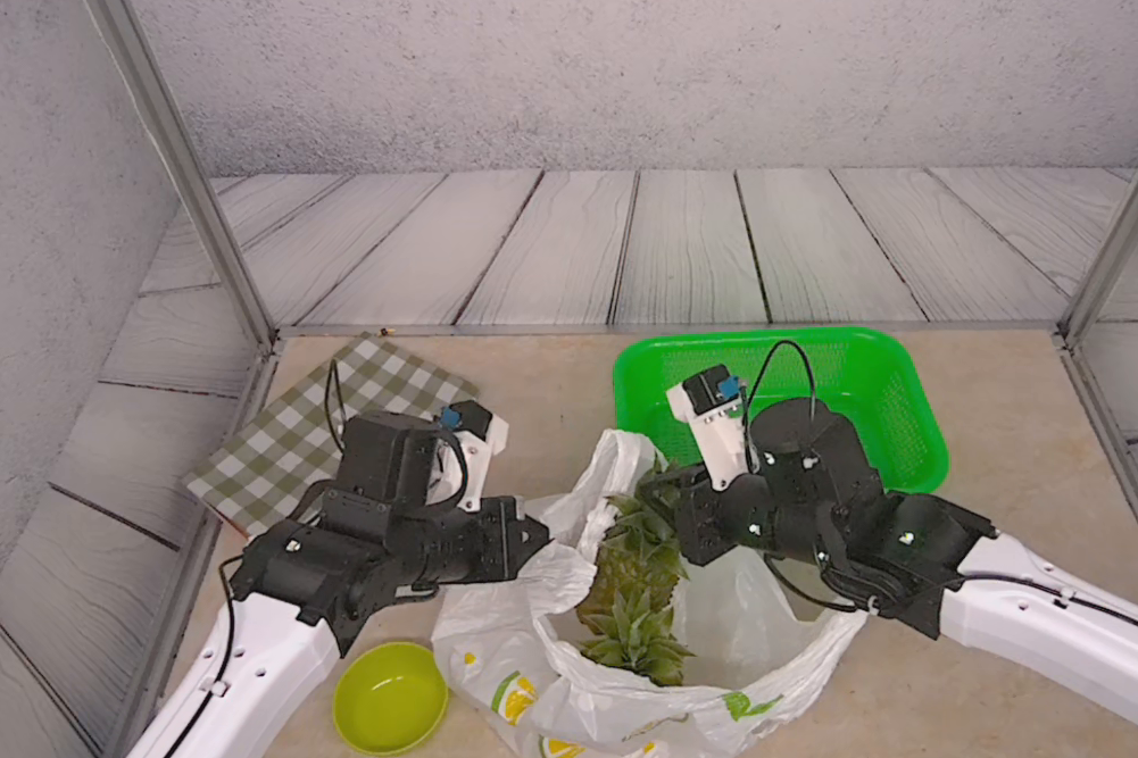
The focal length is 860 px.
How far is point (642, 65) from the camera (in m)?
0.979
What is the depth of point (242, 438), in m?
1.102
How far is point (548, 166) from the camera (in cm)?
107.9
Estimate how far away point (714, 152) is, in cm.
106.8
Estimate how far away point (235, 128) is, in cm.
102.8
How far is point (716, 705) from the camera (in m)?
0.677
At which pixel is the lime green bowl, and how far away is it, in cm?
(391, 700), 86.3 cm
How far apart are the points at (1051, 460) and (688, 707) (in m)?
0.661
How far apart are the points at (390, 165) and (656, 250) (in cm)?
36.2
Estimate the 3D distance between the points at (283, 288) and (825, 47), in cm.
79.1
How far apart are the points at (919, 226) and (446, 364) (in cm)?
67.4
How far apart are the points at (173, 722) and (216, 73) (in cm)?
78.2
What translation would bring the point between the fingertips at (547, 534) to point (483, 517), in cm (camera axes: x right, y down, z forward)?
-4.2, -2.8, -9.0
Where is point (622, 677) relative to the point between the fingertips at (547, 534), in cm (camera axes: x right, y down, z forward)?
6.7, 9.9, -8.4
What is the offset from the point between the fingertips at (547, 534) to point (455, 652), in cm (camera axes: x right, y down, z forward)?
-8.9, 11.7, 3.9
